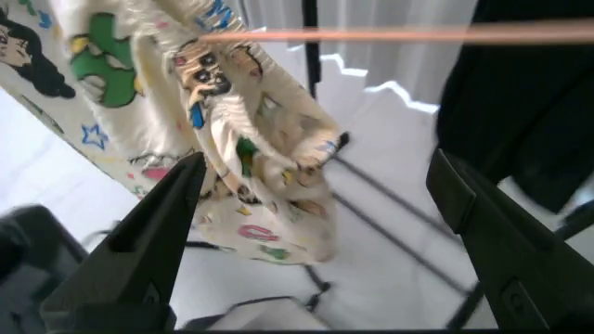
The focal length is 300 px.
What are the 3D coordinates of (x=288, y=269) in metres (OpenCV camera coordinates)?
(-0.022, 0.363, 1.051)

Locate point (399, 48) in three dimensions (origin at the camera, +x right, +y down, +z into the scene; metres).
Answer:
(0.483, -0.539, 1.371)

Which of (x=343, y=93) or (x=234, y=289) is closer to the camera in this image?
(x=234, y=289)

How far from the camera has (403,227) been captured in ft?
3.559

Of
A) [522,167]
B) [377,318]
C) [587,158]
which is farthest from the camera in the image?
[377,318]

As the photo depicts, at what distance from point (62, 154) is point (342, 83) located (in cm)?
141.1

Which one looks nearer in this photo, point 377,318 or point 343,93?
point 377,318

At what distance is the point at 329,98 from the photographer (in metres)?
1.474

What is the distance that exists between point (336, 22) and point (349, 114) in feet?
1.654

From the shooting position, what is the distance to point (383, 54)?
143.4 cm

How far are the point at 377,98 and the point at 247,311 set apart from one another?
1101mm

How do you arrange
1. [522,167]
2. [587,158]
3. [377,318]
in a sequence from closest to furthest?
[587,158]
[522,167]
[377,318]

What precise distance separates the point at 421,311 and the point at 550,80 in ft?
2.668

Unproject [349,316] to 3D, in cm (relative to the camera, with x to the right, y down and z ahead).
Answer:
(17.6, 48.4, 95.4)

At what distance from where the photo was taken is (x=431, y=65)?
4.402 feet

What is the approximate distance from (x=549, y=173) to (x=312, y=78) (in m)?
0.648

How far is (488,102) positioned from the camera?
1.645 ft

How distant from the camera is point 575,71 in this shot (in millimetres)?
319

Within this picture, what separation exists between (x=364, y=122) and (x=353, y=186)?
34.4 centimetres

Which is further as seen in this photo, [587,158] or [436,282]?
[436,282]

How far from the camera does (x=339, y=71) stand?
5.145ft

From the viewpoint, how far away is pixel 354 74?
154.4cm

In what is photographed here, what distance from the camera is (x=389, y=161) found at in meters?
1.244
